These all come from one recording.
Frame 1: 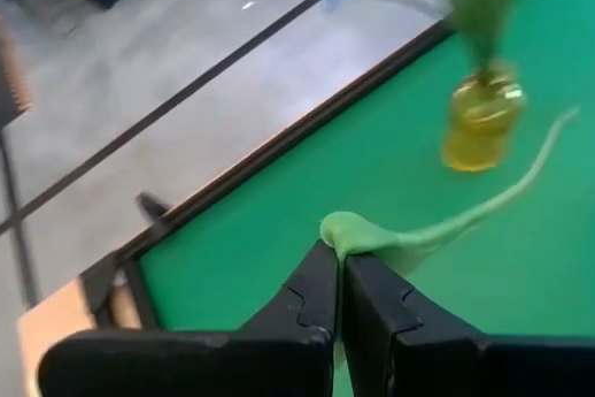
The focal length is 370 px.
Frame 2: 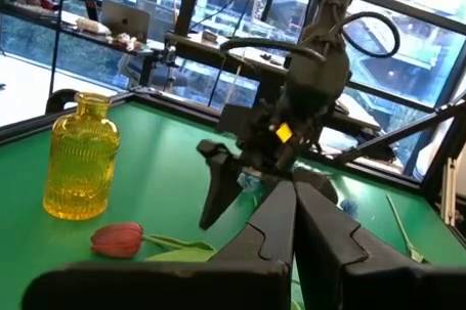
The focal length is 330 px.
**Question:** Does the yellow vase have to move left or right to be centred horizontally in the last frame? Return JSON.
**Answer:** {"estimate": "right"}

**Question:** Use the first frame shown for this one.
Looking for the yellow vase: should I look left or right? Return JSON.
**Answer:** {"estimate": "right"}

